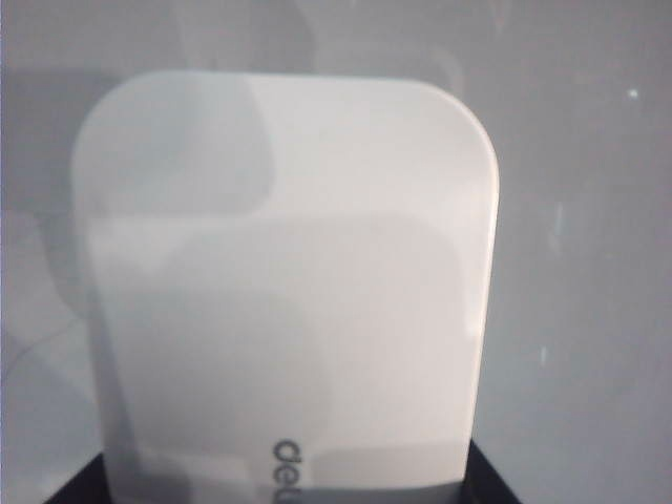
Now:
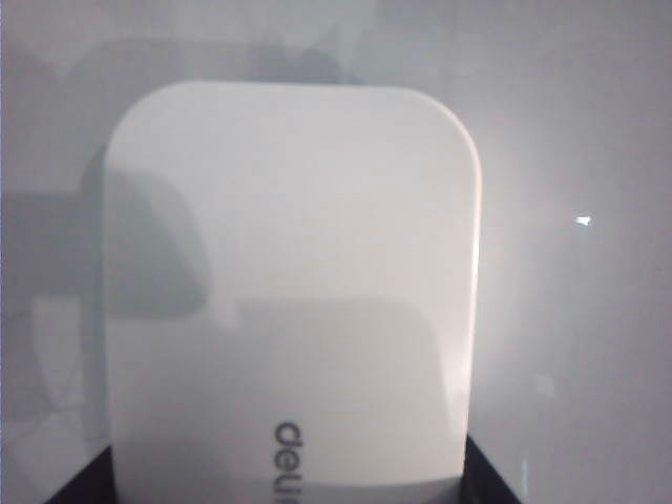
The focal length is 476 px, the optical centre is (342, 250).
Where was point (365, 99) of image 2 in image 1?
moved
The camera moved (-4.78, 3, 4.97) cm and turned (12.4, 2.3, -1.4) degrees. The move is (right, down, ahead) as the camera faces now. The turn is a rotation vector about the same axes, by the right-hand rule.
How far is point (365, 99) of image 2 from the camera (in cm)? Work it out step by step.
Match in image 1: it moved, so can't triangulate
Depth: about 7.1 cm
